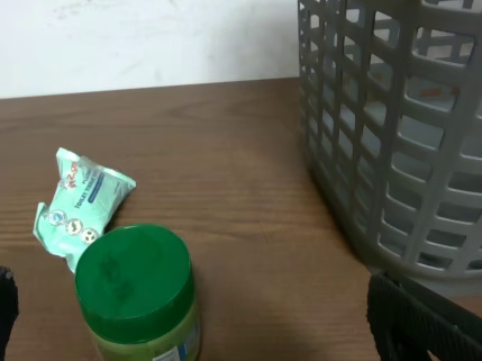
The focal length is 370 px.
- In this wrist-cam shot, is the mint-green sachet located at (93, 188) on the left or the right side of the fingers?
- I'm going with left.
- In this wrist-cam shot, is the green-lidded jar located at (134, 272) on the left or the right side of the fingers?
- I'm going with left.
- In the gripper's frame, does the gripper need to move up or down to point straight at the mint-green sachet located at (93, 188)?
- Move the gripper down.
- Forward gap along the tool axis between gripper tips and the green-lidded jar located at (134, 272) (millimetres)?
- The green-lidded jar located at (134, 272): 84 millimetres.
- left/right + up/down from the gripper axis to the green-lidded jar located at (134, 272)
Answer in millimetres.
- Shift 30 millimetres to the left and 74 millimetres down.
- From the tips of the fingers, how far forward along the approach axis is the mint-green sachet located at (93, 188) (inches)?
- Approx. 8.7 inches.
